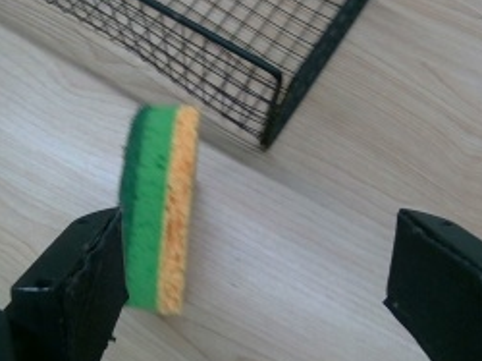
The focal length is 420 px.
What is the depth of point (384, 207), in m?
0.25
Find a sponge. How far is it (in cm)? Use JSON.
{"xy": [160, 209], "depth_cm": 14.5}
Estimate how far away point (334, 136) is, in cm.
26.5
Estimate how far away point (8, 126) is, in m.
0.26
